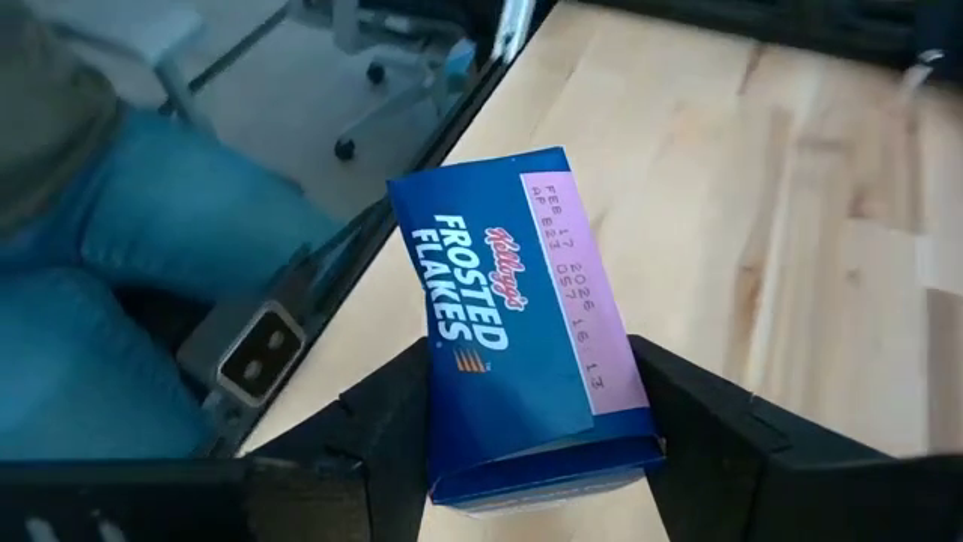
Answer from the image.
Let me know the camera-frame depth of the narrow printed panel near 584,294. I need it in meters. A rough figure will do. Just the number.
0.10
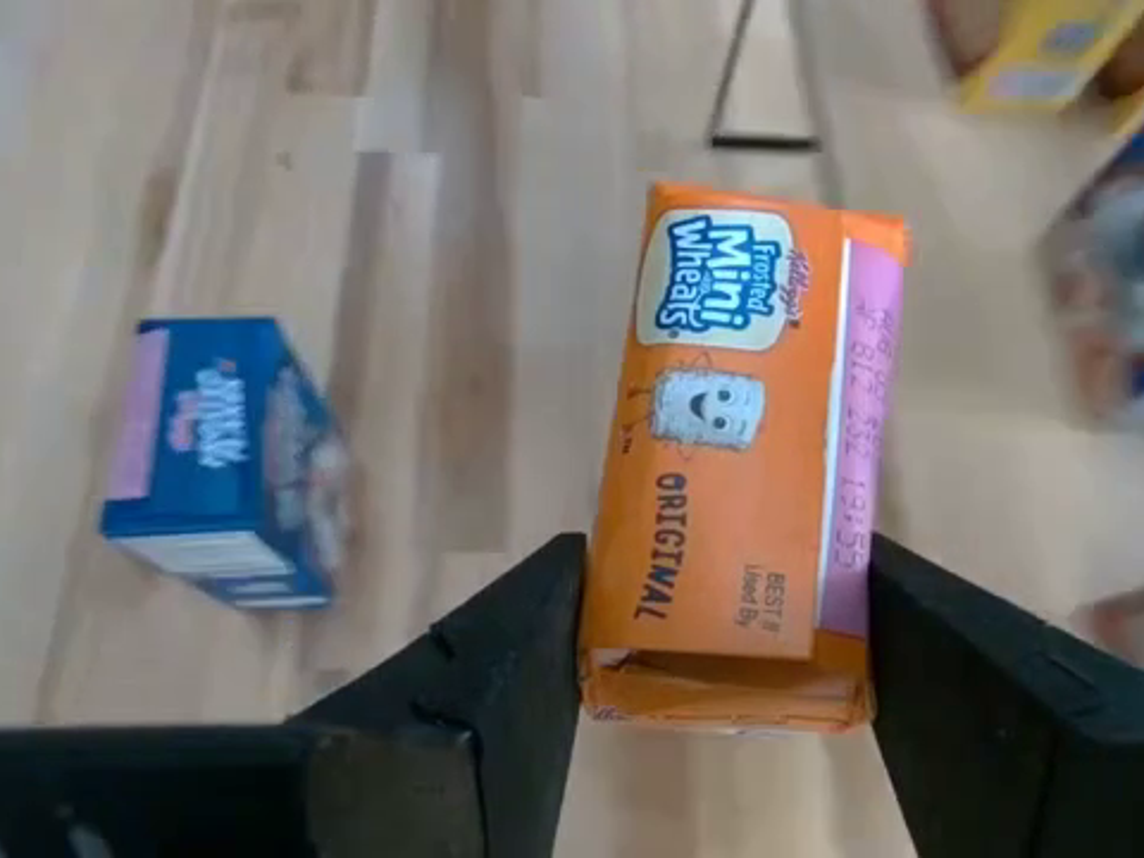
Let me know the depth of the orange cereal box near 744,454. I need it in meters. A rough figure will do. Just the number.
0.10
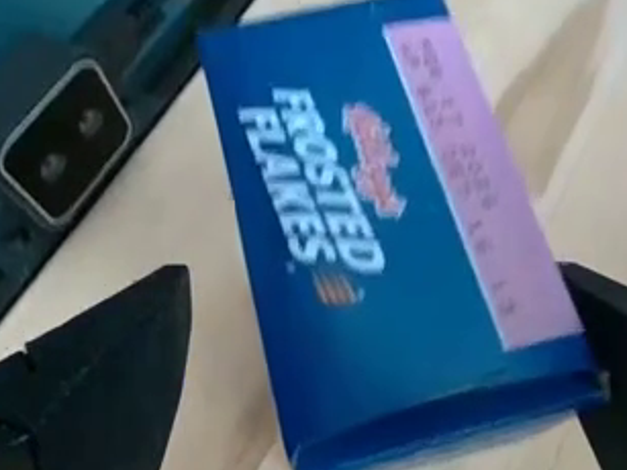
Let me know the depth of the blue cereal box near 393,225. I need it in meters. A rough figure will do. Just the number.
0.09
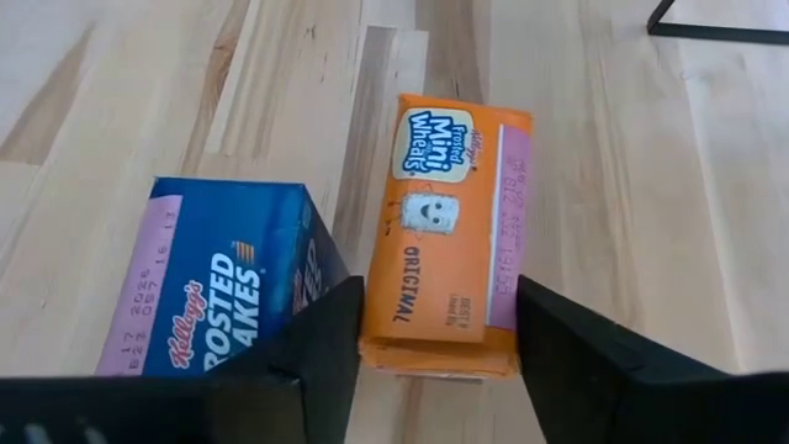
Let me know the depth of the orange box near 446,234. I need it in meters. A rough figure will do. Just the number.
0.10
